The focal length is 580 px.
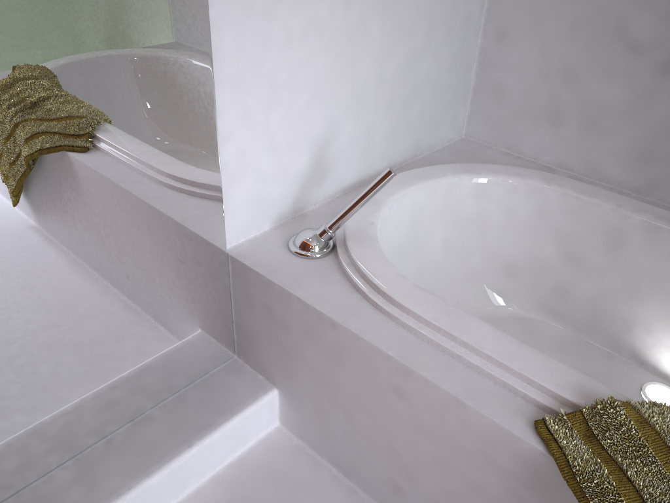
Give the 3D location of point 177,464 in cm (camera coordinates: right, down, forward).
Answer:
(-34, 46, 127)

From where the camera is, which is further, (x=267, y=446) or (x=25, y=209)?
(x=267, y=446)

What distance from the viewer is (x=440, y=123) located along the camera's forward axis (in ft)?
6.15

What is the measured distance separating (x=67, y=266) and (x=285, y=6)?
681mm

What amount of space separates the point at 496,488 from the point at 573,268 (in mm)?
866

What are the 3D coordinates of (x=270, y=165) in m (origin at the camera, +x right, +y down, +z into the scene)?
(-0.15, -0.20, 1.37)

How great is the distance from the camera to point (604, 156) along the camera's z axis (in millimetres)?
1720

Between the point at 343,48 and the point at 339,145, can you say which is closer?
the point at 343,48

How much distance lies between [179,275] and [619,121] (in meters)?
1.29

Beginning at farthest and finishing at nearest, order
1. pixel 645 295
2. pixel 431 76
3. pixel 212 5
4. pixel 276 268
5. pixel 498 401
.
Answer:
pixel 431 76 > pixel 645 295 > pixel 276 268 > pixel 212 5 > pixel 498 401

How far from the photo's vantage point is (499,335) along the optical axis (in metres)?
1.10

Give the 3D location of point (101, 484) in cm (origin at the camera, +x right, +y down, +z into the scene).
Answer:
(-48, 48, 120)

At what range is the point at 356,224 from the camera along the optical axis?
142cm

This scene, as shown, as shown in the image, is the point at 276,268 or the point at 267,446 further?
the point at 267,446

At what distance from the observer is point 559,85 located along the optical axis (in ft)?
5.68

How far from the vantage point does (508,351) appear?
3.48 feet

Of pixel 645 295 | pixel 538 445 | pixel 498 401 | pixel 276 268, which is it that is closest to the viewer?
pixel 538 445

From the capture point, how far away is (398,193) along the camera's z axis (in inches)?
62.2

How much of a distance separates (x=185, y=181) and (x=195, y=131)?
0.10 m

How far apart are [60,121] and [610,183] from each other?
4.92 ft

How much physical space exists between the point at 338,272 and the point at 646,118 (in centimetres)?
99

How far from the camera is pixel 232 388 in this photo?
4.72 feet

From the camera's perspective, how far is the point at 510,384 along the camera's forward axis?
102 cm
